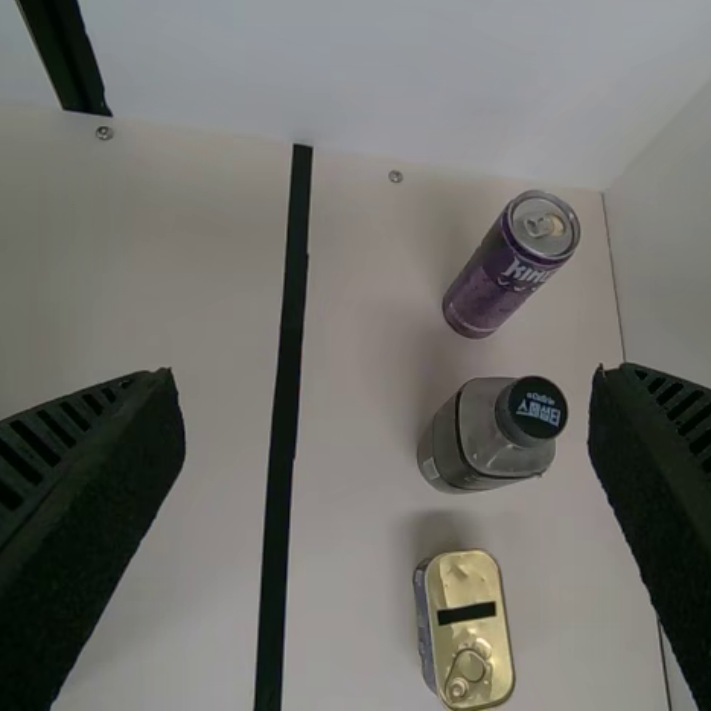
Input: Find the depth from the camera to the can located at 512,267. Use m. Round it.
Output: ~0.42 meters.
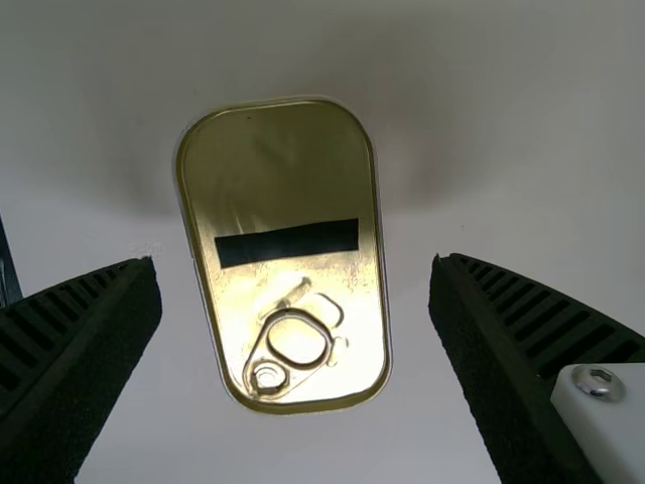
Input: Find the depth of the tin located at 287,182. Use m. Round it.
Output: ~0.11 meters.
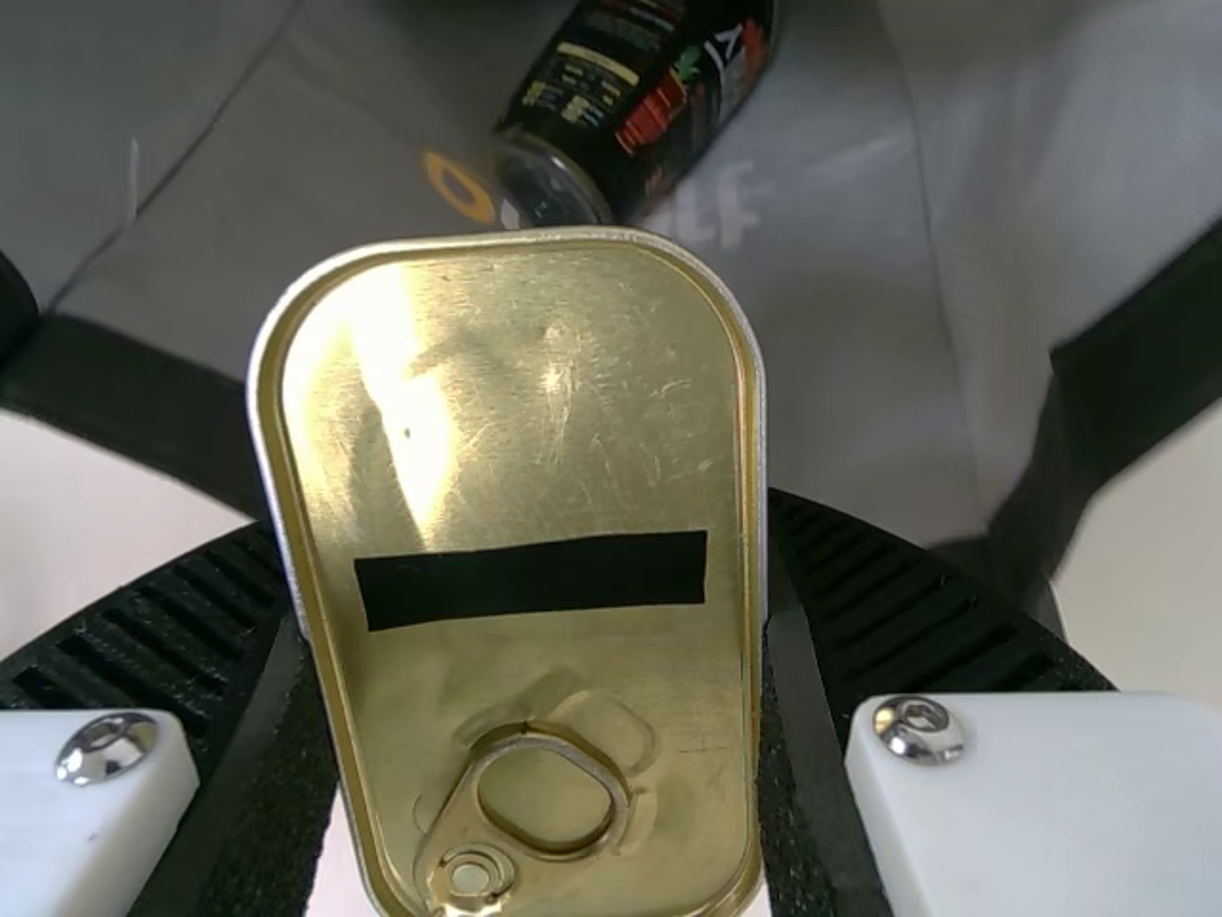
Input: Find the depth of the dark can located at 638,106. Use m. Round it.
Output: ~0.27 meters.
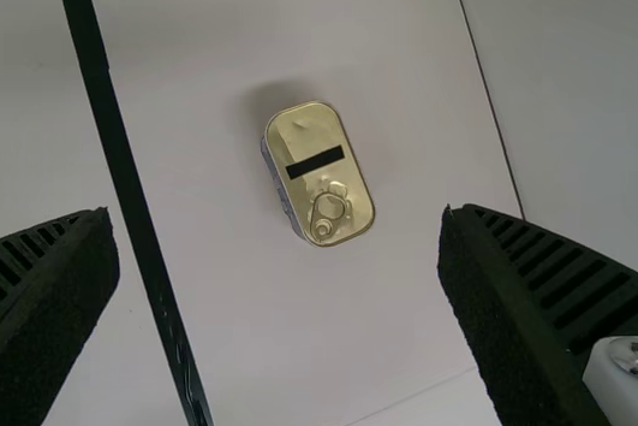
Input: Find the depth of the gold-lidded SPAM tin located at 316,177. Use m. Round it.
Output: ~0.33 meters.
